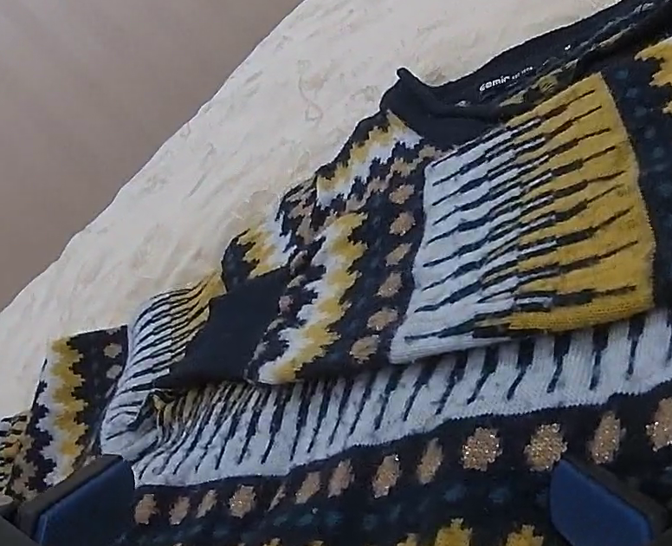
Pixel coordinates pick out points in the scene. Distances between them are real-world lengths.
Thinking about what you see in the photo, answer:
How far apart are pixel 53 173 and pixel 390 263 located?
1.217 metres

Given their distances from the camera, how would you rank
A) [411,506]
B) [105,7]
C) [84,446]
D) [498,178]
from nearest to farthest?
[411,506], [498,178], [84,446], [105,7]

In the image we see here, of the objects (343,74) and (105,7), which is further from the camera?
(105,7)

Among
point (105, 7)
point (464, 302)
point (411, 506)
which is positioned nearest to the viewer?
point (411, 506)

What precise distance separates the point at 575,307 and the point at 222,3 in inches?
55.27

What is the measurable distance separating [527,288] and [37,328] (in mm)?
509

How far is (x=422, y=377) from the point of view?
0.184 m

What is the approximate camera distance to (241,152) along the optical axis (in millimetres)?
490

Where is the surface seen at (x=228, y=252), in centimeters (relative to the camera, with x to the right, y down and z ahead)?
(-6.2, -1.2, 36.9)

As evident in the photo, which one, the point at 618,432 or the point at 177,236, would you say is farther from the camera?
the point at 177,236

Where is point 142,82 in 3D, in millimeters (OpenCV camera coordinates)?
(-419, -417, 1329)

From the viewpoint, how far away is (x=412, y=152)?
0.290m

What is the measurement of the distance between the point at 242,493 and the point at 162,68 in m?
1.304

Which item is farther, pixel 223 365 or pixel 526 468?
pixel 223 365

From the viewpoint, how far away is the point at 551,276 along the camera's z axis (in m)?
0.172

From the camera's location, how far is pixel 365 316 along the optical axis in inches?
8.92

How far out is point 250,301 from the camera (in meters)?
0.307

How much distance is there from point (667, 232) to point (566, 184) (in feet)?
0.165

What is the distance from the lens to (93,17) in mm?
1261

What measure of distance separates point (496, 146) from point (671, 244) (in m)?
0.099

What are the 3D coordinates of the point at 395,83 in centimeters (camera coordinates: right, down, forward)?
(3.1, -10.2, 33.7)

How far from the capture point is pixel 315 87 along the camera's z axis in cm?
48.4

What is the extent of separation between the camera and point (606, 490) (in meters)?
0.100
